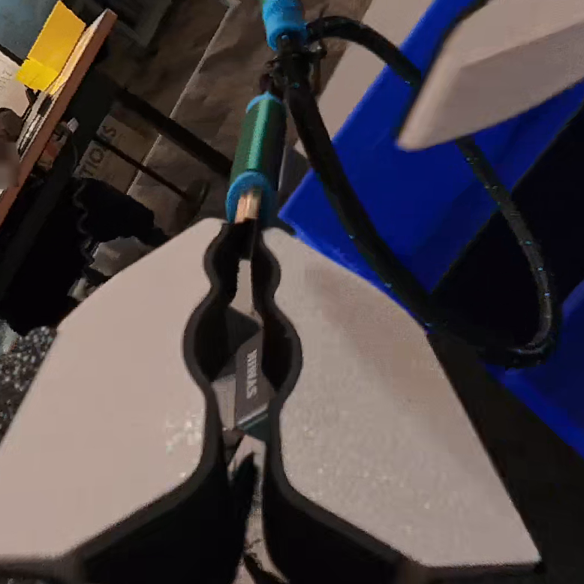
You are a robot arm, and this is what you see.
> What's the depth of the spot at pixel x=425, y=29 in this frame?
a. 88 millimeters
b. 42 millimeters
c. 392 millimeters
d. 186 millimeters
c
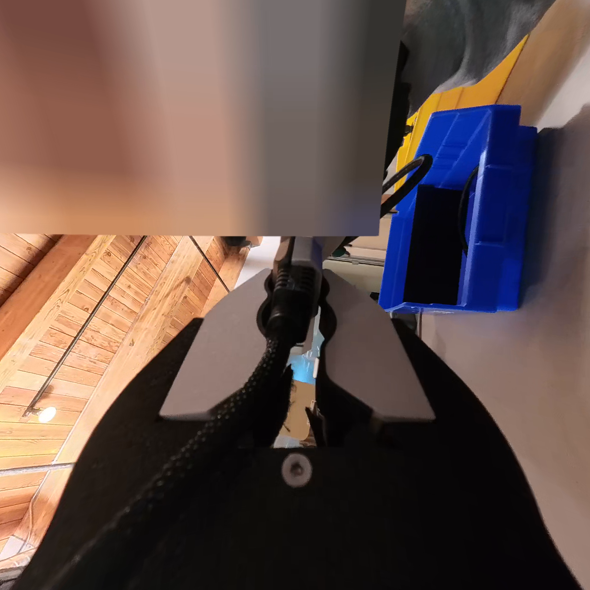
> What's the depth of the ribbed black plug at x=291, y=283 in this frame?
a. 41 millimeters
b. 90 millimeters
b
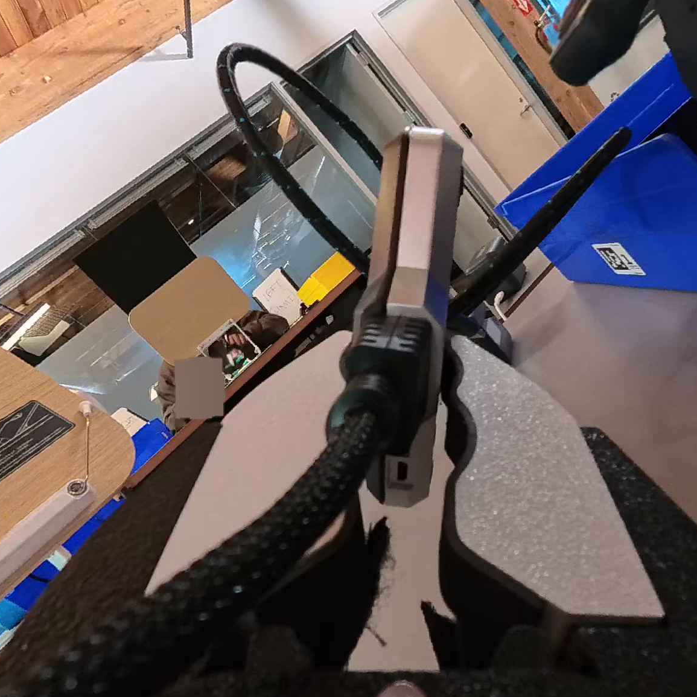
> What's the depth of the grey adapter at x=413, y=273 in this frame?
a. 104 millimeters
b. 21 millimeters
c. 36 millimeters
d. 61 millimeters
a
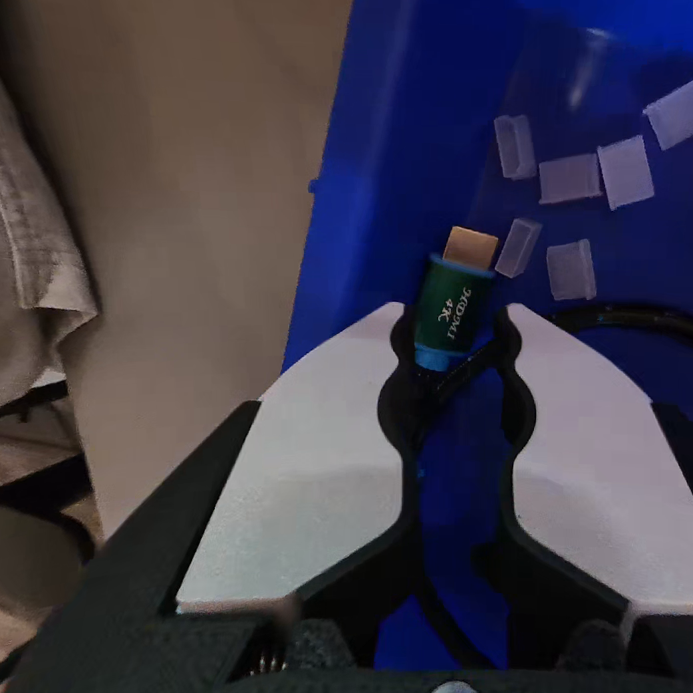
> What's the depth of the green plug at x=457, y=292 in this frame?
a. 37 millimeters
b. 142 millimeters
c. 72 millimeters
b
